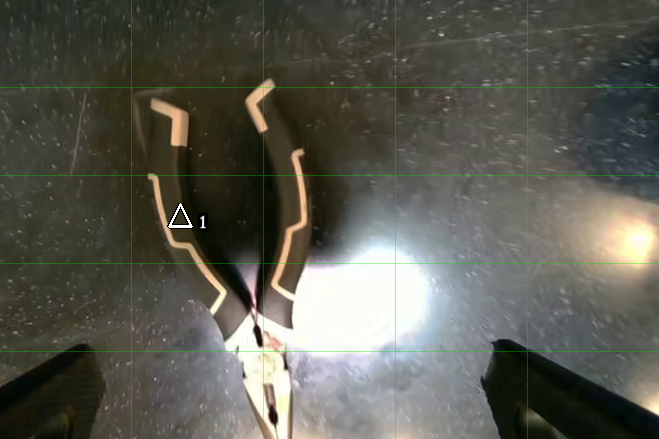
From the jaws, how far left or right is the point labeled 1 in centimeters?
4.0 centimetres left
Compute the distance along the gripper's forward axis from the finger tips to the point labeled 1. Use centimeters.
approx. 5.5 centimetres
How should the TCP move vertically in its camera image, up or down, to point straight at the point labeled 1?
up
